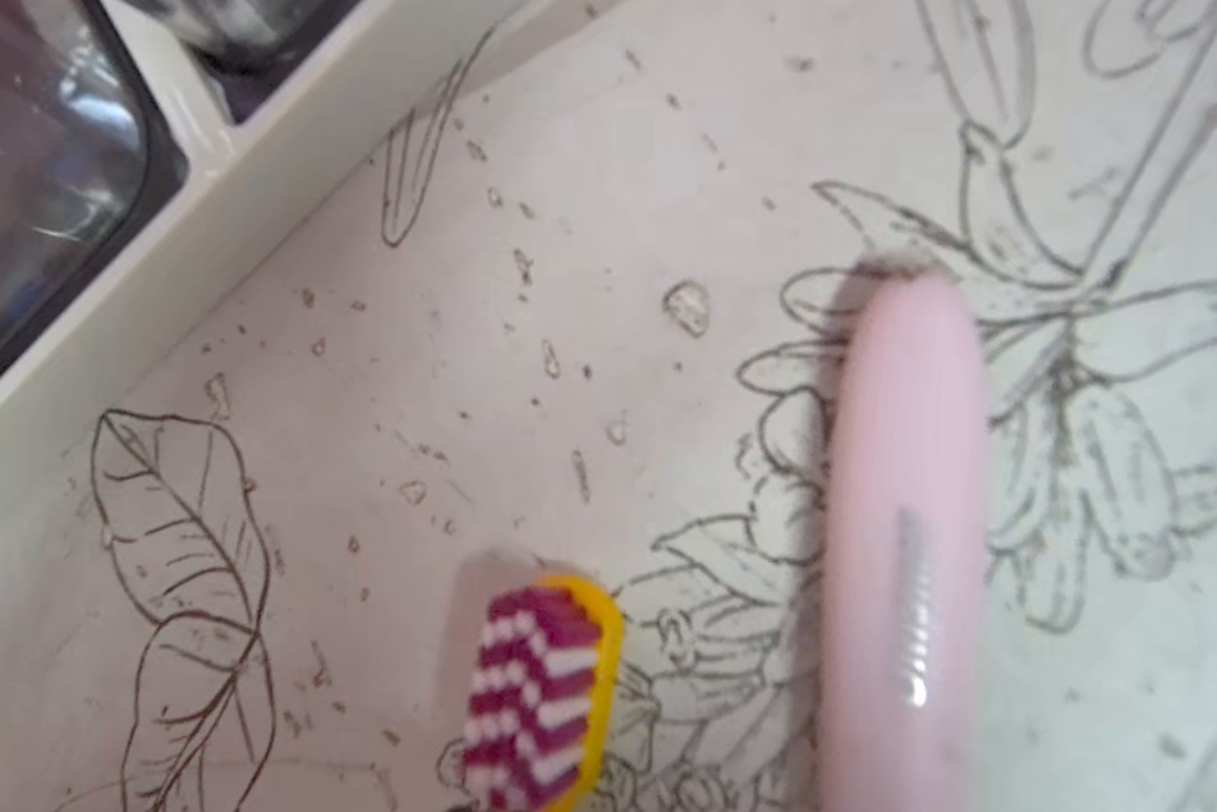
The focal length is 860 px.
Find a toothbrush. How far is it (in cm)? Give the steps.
Location: (904, 530)
Endpoints: (820, 712), (969, 719)
Span in the image = √((969 − 820)² + (719 − 712)²) = 149 px
Actual span ≈ 1.5 cm
Depth = focal length × actual span ÷ span in the image = 860 × 1.5 ÷ 149 = 8.7 cm
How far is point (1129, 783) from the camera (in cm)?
8.7
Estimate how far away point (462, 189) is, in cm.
11.9
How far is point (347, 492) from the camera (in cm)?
12.1
